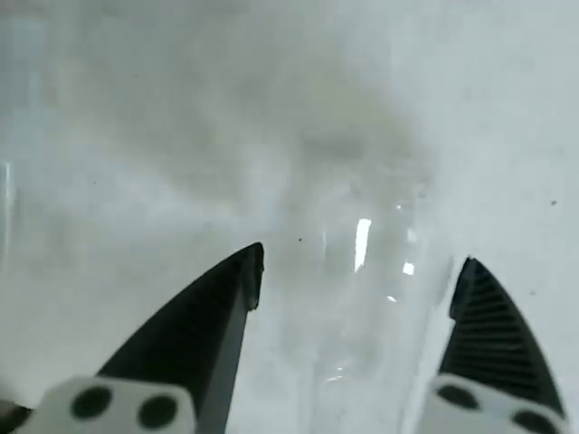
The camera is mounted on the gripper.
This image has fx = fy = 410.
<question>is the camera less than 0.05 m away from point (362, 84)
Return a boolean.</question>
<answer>False</answer>
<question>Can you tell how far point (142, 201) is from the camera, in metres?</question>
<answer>The depth of point (142, 201) is 0.136 m.</answer>
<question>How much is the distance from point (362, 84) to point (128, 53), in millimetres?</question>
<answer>The straight-line distance between point (362, 84) and point (128, 53) is 68 mm.</answer>
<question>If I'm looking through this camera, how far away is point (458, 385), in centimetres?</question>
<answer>Point (458, 385) is at a depth of 7.7 cm.</answer>
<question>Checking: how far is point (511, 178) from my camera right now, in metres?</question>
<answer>The distance from the camera to point (511, 178) is 0.133 m.</answer>
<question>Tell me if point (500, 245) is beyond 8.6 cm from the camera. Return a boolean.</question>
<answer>True</answer>
